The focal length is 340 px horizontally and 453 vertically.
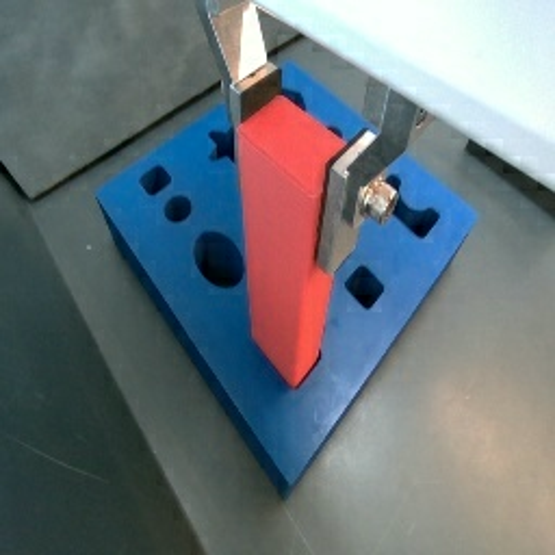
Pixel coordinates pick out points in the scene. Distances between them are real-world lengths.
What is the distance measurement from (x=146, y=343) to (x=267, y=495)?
0.430 feet

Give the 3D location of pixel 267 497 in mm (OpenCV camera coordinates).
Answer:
(-2, 112, 232)

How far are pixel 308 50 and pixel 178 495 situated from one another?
440mm

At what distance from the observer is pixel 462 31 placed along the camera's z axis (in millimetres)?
65

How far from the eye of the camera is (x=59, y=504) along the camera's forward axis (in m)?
0.150

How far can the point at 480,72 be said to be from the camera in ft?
0.210

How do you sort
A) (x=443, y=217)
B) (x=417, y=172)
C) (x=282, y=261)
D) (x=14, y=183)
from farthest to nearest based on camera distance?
(x=14, y=183), (x=417, y=172), (x=443, y=217), (x=282, y=261)

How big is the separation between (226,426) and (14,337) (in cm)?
14.0

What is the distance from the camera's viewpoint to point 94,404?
21.6cm

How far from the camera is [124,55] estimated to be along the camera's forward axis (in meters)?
0.361

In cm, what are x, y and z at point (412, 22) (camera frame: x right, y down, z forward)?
(2.9, -4.0, 6.9)

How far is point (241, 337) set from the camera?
0.753 feet

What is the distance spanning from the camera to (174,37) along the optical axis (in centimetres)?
38.6

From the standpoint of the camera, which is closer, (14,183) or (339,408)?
(339,408)

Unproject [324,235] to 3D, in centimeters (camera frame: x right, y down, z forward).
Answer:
(2.0, -1.3, 12.9)

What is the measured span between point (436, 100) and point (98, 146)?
0.370m

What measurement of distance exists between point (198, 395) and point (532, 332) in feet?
0.942

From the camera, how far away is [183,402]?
0.845ft

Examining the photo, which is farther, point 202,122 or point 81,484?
point 202,122

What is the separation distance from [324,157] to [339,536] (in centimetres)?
19.1

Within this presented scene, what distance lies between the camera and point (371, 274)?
25.6 centimetres

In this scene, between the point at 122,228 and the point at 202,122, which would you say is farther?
the point at 202,122

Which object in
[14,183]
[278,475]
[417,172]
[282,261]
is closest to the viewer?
[282,261]
